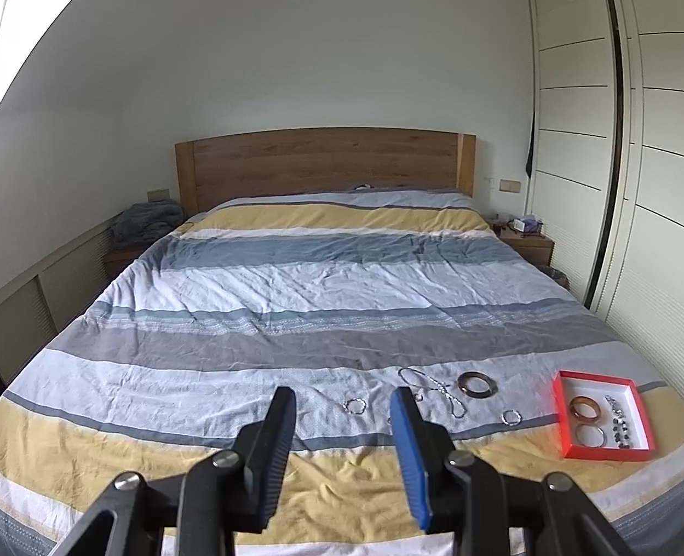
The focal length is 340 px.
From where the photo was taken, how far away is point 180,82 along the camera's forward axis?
168.7 centimetres

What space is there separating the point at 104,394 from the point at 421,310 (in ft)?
2.64

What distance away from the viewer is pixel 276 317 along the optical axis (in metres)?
0.85

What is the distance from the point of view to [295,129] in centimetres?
186.6

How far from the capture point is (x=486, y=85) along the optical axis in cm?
181.7

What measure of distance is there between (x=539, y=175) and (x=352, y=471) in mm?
2263

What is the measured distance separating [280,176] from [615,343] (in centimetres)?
184.7

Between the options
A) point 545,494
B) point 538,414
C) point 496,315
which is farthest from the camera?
point 496,315

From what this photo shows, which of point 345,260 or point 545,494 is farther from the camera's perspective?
point 345,260

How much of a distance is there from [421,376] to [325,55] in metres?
1.91

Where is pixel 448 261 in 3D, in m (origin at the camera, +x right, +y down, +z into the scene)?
(0.403, -0.067, 1.237)

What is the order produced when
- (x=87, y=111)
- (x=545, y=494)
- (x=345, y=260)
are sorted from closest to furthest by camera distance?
(x=545, y=494) → (x=345, y=260) → (x=87, y=111)

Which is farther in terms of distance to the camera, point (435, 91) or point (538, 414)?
point (435, 91)

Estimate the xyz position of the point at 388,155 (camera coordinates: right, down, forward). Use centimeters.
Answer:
(27.4, -73.9, 192.7)

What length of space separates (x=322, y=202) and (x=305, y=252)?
0.50m

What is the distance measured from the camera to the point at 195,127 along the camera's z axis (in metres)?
1.81

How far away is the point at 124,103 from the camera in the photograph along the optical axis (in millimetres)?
1665

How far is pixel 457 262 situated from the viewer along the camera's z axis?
4.070 feet

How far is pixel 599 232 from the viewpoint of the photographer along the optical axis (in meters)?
1.42

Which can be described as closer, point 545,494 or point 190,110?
point 545,494

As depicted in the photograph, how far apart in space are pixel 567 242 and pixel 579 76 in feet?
3.44

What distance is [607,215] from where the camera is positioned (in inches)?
53.36

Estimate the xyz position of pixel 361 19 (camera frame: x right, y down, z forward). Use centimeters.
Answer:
(11.4, -161.6, 164.0)
